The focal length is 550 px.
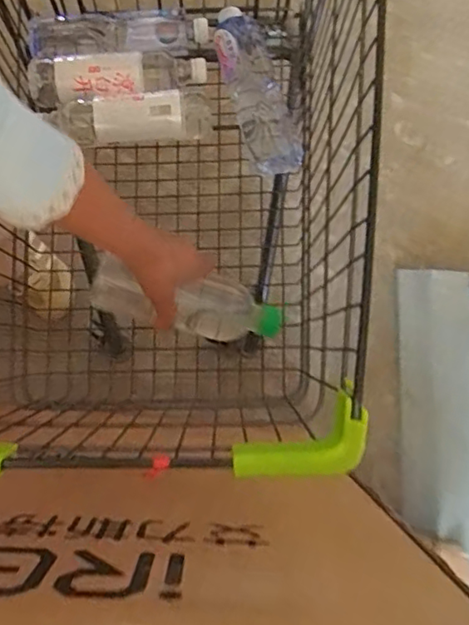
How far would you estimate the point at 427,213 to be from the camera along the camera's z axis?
1.089 meters

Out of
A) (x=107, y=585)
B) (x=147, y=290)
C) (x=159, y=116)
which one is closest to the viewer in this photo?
(x=107, y=585)

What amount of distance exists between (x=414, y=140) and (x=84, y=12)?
713 mm

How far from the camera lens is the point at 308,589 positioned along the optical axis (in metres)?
0.401

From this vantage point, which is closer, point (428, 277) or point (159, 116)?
point (159, 116)

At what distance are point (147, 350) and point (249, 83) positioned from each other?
1.161 feet

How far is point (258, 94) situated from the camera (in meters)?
0.653

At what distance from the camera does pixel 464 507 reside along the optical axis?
1021mm

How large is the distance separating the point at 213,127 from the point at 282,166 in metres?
0.108

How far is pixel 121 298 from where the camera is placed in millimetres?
562

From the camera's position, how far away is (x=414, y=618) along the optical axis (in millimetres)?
378

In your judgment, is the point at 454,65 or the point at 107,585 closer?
the point at 107,585

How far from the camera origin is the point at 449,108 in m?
1.083

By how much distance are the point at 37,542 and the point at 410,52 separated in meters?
1.076

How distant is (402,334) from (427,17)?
2.169 ft

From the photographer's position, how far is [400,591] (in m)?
0.416

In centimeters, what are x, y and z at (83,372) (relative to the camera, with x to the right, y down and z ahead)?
(-16.6, 5.7, 62.0)

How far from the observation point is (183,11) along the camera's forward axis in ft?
2.108

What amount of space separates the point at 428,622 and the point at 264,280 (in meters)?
0.351

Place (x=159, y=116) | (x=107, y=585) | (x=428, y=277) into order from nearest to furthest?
(x=107, y=585)
(x=159, y=116)
(x=428, y=277)

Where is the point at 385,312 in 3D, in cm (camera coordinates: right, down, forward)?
(28.8, -1.6, 109.8)

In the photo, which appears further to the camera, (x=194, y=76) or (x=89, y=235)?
(x=194, y=76)

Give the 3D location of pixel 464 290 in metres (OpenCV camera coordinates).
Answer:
(0.411, -0.055, 1.026)
